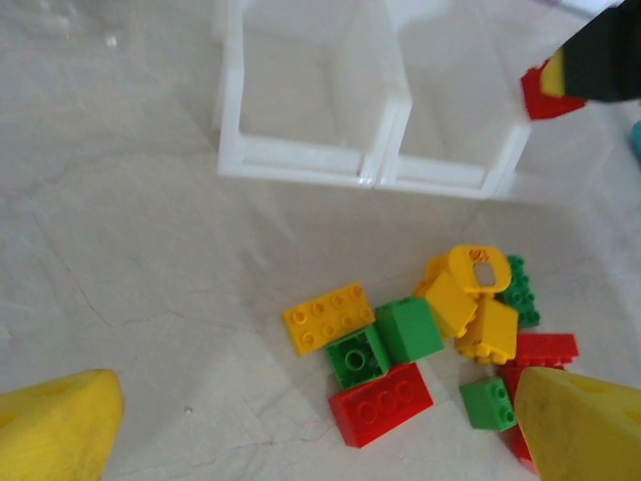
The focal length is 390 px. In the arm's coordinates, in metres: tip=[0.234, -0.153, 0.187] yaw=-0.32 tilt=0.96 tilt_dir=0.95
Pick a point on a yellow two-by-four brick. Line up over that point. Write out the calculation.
Yellow two-by-four brick: at (339, 313)
Where the gripper would land: (206, 414)
Offset right in the image ≈ 0.082 m
Offset up in the image ≈ 0.067 m
Image right, in the arm's axes = (cos(yaw), sin(yaw)) = (cos(-0.32), sin(-0.32)) = (0.949, -0.315)
Image up, in the arm's axes = (-sin(yaw), cos(yaw)) = (0.315, 0.949)
Move = offset right * image right + offset up * image up = 0.082 * (0.949, -0.315) + 0.067 * (0.315, 0.949) = (0.099, 0.038) m
Goal = tip + move = (0.234, -0.153) + (0.099, 0.038) = (0.333, -0.115) m
Length of the move = sqrt(0.099^2 + 0.038^2) = 0.106 m
Lined up already (within 0.02 m)? 0.106 >= 0.02, so no
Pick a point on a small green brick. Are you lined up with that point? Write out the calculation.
Small green brick: at (488, 406)
Where the gripper would land: (206, 414)
Offset right in the image ≈ 0.193 m
Offset up in the image ≈ 0.006 m
Image right, in the arm's axes = (cos(yaw), sin(yaw)) = (cos(-0.32), sin(-0.32)) = (0.949, -0.315)
Image up, in the arm's axes = (-sin(yaw), cos(yaw)) = (0.315, 0.949)
Move = offset right * image right + offset up * image up = 0.193 * (0.949, -0.315) + 0.006 * (0.315, 0.949) = (0.185, -0.055) m
Goal = tip + move = (0.234, -0.153) + (0.185, -0.055) = (0.419, -0.208) m
Length of the move = sqrt(0.185^2 + (-0.055)^2) = 0.193 m
Lined up (within 0.02 m)? 0.193 >= 0.02, so no
